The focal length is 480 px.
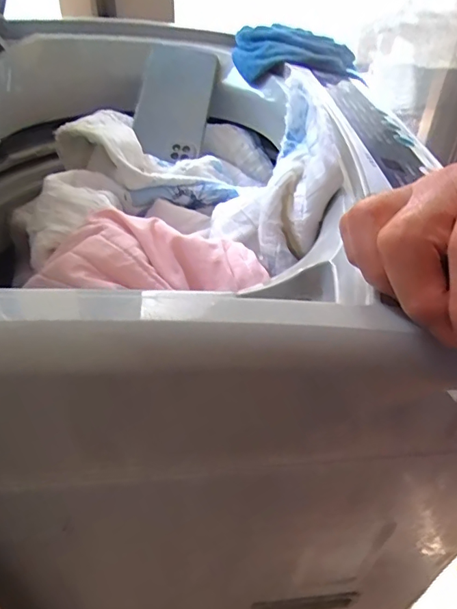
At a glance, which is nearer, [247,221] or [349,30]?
[247,221]

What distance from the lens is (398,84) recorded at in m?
1.370

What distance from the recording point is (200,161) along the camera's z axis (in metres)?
0.478

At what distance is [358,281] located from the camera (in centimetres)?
26.0

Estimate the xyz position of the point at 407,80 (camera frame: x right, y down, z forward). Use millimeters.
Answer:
(513, -642, 1382)

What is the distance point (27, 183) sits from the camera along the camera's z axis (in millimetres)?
577

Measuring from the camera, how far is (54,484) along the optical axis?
243 mm

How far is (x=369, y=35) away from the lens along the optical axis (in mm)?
1257

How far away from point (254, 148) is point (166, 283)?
0.268m

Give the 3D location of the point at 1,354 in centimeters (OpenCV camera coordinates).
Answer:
(-9.0, 2.0, 19.1)

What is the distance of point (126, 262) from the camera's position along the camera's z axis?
0.354 metres

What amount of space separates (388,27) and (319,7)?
0.911 ft

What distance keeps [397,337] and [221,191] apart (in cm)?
29.0

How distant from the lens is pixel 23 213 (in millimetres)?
563

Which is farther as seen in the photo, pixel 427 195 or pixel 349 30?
pixel 349 30

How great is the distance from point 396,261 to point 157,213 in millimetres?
316

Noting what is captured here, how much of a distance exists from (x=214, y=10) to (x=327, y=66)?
0.515 meters

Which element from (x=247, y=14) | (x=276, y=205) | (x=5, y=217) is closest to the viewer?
(x=276, y=205)

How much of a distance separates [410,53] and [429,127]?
296mm

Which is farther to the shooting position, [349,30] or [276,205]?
[349,30]

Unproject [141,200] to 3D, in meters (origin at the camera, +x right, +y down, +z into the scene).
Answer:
(-0.084, -0.101, 0.468)

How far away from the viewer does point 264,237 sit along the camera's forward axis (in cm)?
38.0

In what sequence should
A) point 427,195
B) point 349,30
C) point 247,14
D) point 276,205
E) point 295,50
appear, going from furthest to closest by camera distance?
point 349,30 → point 247,14 → point 295,50 → point 276,205 → point 427,195
